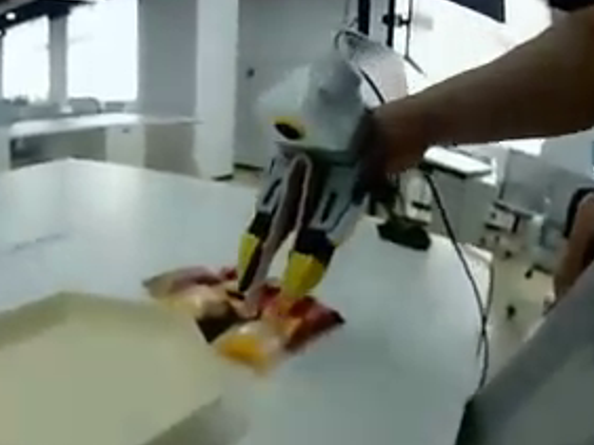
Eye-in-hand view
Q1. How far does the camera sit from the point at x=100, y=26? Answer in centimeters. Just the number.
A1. 498.5

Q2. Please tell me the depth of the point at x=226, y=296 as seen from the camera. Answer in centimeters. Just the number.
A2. 43.8

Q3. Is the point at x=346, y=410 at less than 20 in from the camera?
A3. Yes.

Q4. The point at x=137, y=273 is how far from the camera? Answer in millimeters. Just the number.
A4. 494

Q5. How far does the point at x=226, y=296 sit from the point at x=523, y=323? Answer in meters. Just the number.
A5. 2.317

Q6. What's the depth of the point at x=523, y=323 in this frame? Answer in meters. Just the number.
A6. 2.252

